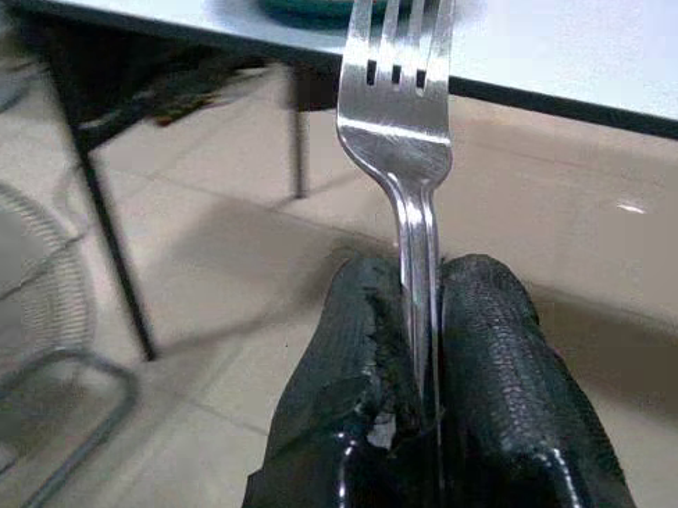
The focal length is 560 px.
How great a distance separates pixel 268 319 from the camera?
1104 millimetres

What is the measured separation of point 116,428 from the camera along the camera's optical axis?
95.7cm

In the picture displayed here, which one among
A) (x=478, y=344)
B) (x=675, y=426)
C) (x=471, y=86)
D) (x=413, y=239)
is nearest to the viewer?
(x=478, y=344)

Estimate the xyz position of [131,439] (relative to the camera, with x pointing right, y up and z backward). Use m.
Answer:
(-0.330, -0.296, -0.940)

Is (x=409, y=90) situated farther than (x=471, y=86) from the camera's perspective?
No

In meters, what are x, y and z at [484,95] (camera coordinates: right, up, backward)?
(0.105, 0.115, -0.399)

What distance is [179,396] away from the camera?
99.0cm

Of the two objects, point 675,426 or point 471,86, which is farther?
point 675,426

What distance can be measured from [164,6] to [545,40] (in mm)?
333

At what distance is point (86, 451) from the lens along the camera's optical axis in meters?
0.925

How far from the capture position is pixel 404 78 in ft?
0.407

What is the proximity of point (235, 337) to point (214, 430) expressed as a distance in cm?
18.6

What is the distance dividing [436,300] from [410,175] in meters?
0.033

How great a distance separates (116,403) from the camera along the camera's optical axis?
3.226 ft

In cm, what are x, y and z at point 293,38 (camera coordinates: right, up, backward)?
(-3.5, 16.8, -43.6)

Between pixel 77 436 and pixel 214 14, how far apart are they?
2.429ft

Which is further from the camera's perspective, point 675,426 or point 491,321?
point 675,426

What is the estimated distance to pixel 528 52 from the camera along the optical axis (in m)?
0.434

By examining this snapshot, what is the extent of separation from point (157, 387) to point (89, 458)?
0.143 meters

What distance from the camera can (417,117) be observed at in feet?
0.386

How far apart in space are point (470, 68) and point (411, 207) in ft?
1.119

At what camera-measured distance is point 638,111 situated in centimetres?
35.9

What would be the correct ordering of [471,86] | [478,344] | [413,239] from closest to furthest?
[478,344]
[413,239]
[471,86]
